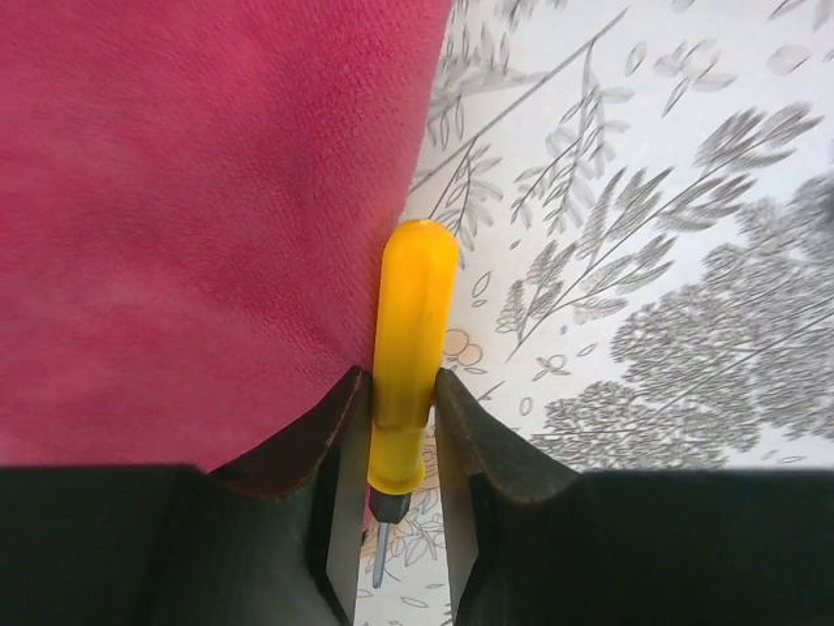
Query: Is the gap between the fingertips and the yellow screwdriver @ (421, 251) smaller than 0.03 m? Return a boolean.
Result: false
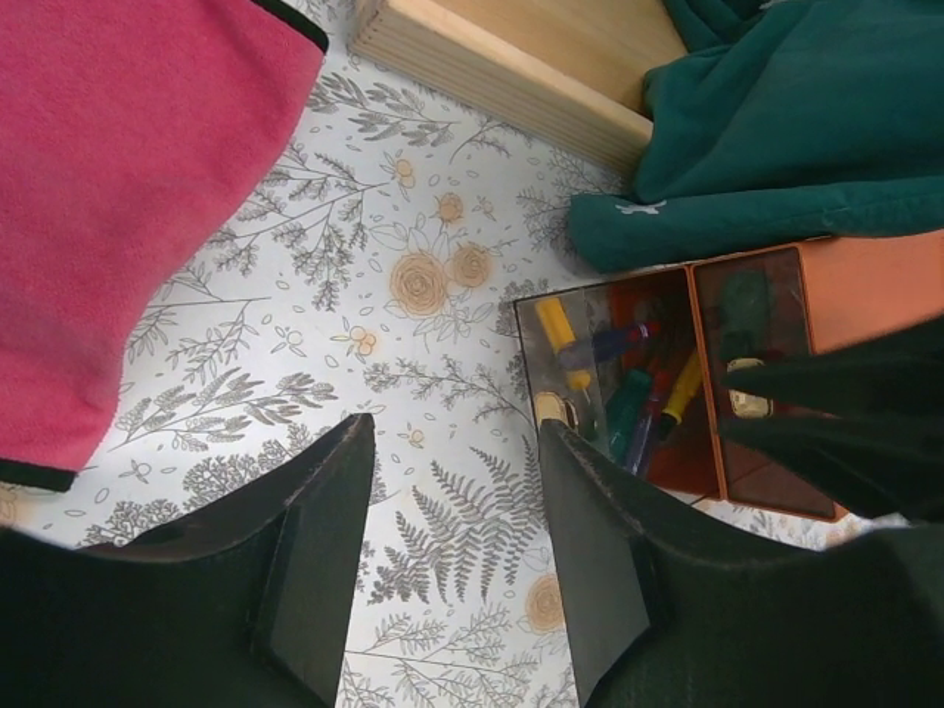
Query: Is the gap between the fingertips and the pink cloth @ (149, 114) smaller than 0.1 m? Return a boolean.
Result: false
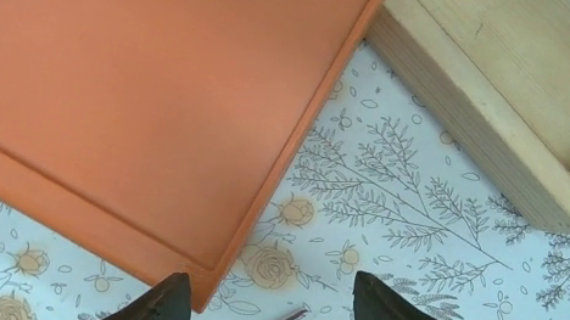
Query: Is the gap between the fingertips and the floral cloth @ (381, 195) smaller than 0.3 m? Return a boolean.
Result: true
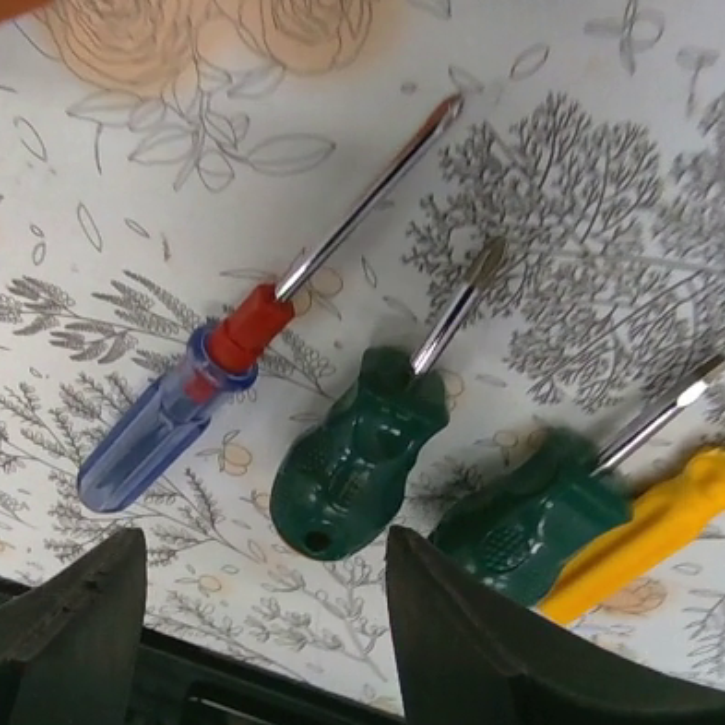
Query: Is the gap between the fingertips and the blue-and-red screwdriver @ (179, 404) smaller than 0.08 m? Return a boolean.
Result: true
